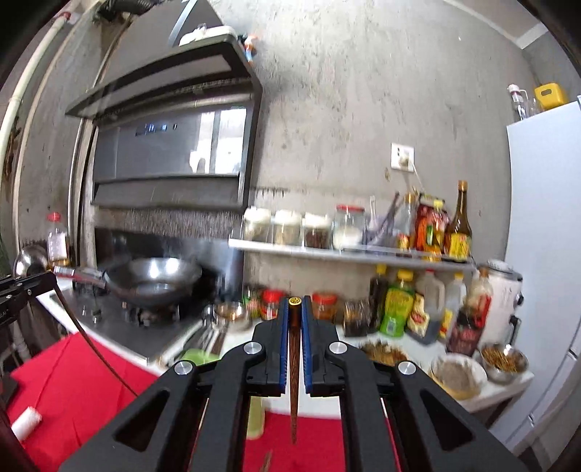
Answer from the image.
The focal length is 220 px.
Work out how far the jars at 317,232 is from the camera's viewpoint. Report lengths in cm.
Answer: About 64.7 cm
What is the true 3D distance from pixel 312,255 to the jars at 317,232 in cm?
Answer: About 7.3 cm
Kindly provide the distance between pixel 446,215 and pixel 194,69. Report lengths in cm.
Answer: About 93.8 cm
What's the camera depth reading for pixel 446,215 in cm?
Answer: About 61.6 cm
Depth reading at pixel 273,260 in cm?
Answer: About 78.1 cm
